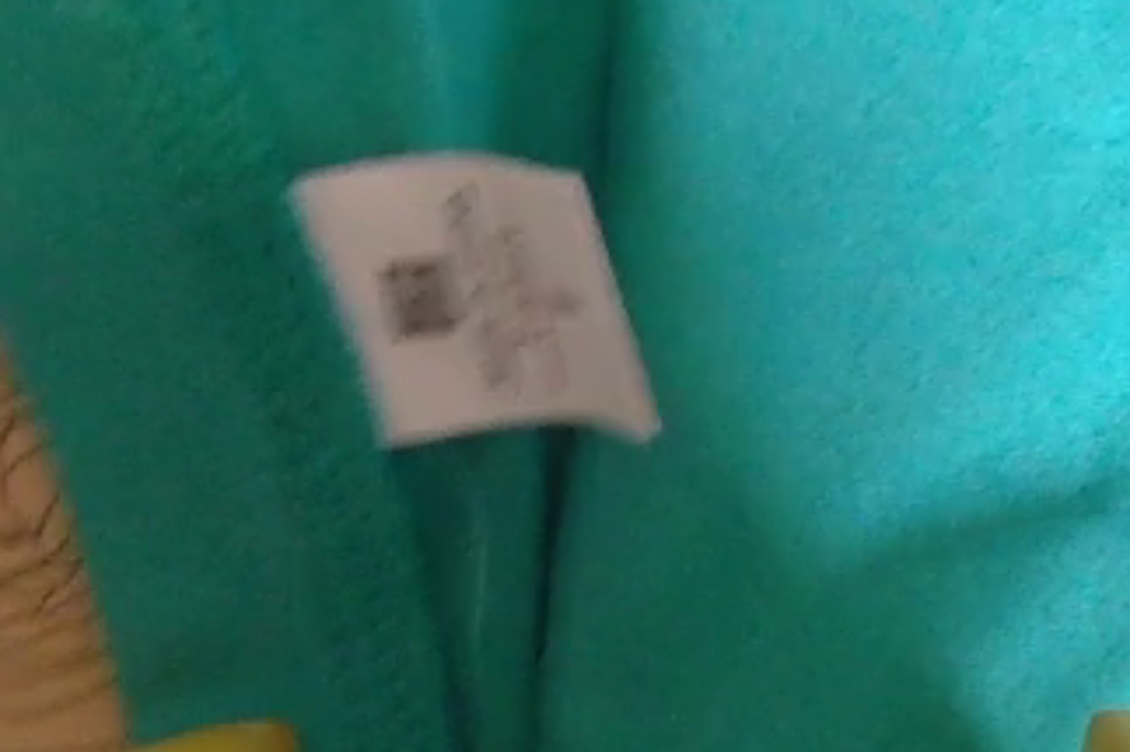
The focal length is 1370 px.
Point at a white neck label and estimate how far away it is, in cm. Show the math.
Position in the image: (474, 302)
Endpoints: (427, 155), (514, 425)
Size in the image = √((514 - 427)² + (425 - 155)²) = 284 px
Real size ≈ 2.0 cm
Distance = focal length × real size / size in the image = 1370 × 2.0 / 284 = 9.6 cm
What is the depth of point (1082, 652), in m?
0.11
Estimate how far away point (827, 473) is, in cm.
10.4
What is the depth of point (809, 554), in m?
0.10
